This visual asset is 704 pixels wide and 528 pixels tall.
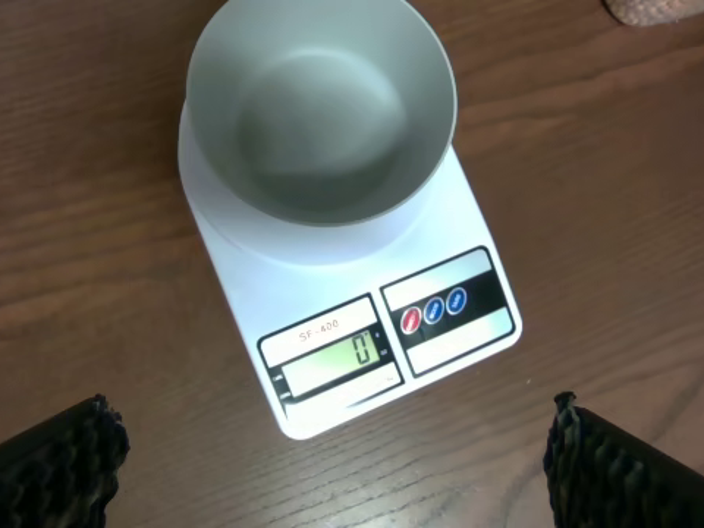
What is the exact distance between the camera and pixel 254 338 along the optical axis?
0.253 meters

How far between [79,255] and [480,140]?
25.2cm

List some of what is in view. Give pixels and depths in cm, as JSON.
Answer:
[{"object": "bowl", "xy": [323, 109], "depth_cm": 25.4}, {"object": "scale", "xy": [365, 317], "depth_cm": 26.4}]

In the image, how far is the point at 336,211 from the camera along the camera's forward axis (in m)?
0.238

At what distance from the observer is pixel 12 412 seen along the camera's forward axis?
0.830 ft

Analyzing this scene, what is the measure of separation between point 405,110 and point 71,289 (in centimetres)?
21.0

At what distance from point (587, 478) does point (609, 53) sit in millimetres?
329

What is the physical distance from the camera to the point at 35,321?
26.0 centimetres

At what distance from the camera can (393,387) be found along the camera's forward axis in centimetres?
26.7

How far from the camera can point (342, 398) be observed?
26.2cm

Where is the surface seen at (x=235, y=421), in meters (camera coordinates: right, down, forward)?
(-0.066, 0.089, 0.268)

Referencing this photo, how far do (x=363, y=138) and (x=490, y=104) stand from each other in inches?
4.24

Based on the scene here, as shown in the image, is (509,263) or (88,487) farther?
(509,263)

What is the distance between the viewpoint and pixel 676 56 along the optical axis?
0.334 m

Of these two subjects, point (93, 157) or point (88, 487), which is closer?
point (88, 487)

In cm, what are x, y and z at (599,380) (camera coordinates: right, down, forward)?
(15.4, 7.3, 30.0)

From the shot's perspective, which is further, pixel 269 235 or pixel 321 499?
pixel 321 499

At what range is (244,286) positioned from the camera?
25.4cm
